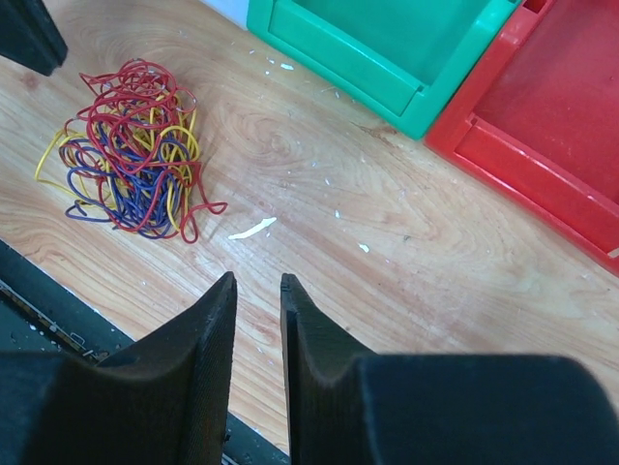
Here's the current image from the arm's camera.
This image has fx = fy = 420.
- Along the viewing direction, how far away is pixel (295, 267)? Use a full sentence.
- Pixel (295, 267) lies at roughly 264 millimeters from the camera.
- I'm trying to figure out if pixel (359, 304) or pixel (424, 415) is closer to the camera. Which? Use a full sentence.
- Comparing pixel (359, 304) with pixel (424, 415), the nearer to the camera is pixel (424, 415).
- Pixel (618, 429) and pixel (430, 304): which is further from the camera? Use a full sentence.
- Out of pixel (618, 429) and pixel (430, 304), the one further from the camera is pixel (430, 304).
